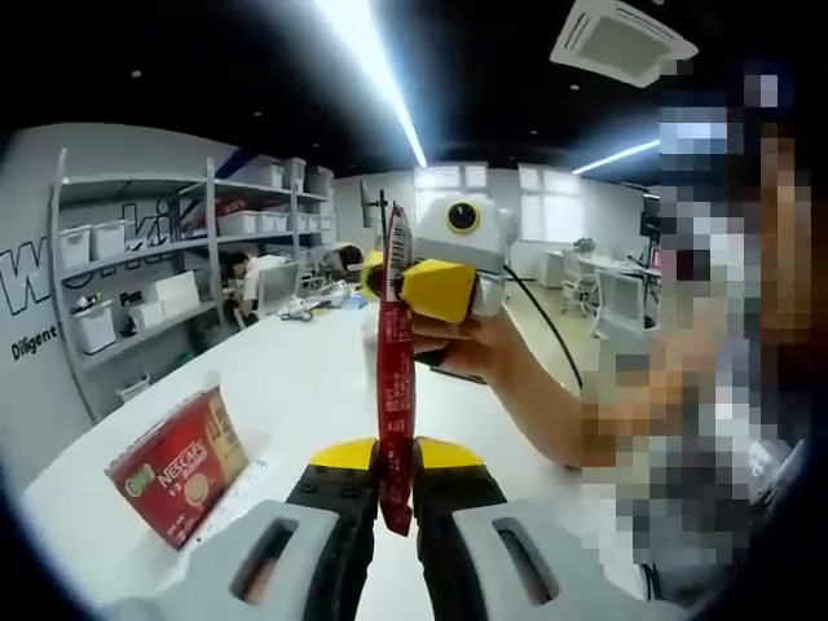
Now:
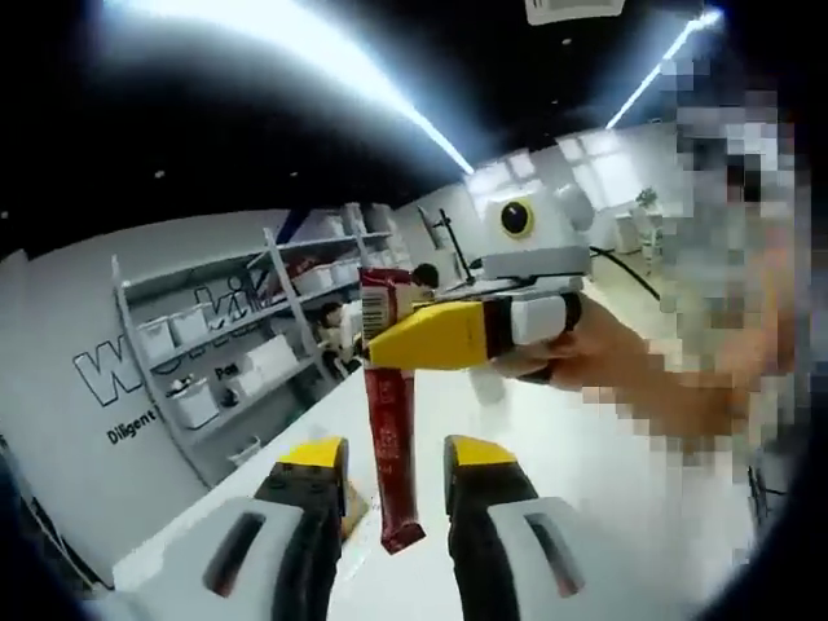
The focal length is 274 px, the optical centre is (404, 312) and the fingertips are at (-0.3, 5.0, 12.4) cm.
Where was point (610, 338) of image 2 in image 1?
[504, 336]
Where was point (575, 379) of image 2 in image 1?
[468, 366]
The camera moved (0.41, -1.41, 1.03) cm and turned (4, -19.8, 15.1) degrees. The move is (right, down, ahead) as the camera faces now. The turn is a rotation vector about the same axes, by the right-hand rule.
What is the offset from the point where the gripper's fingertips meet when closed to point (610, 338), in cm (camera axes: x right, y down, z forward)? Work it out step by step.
Same point in image 1: (504, 336)
Lens distortion: too large to triangulate
Depth ≈ 14.8 cm
Right of the camera ≈ 14.1 cm
Down from the camera ≈ 1.8 cm
From the fingertips = (right, down, depth) − fingertips = (14.1, 1.8, 14.8) − (-0.3, 5.0, 12.4) = (14.4, -3.2, 2.4) cm
Is that point where the fingertips would close? no
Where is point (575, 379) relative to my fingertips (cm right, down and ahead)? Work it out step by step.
Same point in image 1: (468, 366)
Lens distortion: too large to triangulate
Depth ≈ 17.5 cm
Right of the camera ≈ 13.0 cm
Down from the camera ≈ 5.1 cm
From the fingertips = (right, down, depth) − fingertips = (13.0, 5.1, 17.5) − (-0.3, 5.0, 12.4) = (13.3, 0.1, 5.1) cm
Is that point where the fingertips would close? no
